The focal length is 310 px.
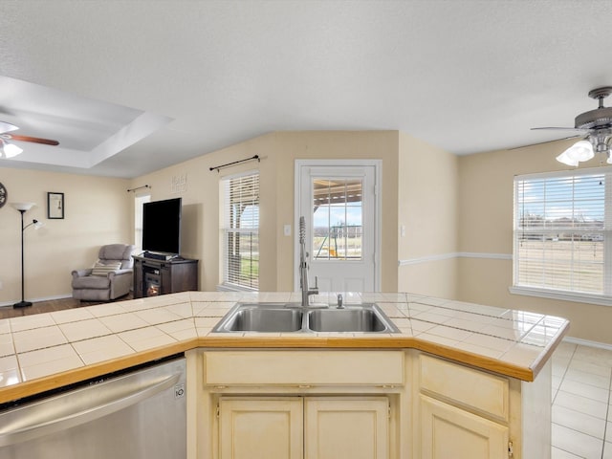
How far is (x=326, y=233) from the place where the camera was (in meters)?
3.36

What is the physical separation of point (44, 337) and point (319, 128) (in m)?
2.76

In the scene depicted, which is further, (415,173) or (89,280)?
(89,280)

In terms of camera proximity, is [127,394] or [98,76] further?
[98,76]

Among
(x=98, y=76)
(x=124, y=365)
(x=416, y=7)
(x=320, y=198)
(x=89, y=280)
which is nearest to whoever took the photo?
(x=124, y=365)

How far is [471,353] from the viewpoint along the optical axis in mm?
1079

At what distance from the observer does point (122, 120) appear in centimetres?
356

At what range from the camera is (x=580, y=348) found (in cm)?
338

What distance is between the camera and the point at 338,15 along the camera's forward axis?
153 cm

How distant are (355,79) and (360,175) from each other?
1.23 metres

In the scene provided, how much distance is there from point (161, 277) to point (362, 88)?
3.67 m

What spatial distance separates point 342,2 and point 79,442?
1984 mm

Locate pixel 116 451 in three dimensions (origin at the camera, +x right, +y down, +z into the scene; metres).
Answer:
(-0.63, 0.73, 1.02)

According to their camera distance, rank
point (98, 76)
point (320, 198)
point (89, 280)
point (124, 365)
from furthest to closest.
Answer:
point (89, 280) → point (320, 198) → point (98, 76) → point (124, 365)

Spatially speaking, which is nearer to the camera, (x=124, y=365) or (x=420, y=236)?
(x=124, y=365)

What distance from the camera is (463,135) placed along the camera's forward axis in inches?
136

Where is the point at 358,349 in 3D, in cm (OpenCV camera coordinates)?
(21, 47, 122)

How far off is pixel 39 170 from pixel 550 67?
7190mm

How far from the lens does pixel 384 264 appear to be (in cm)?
329

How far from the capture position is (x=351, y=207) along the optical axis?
3.34 m

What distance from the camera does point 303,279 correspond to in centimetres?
168

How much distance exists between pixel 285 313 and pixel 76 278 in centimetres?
519

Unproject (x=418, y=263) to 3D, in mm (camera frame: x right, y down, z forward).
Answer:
(1304, 394, 3590)
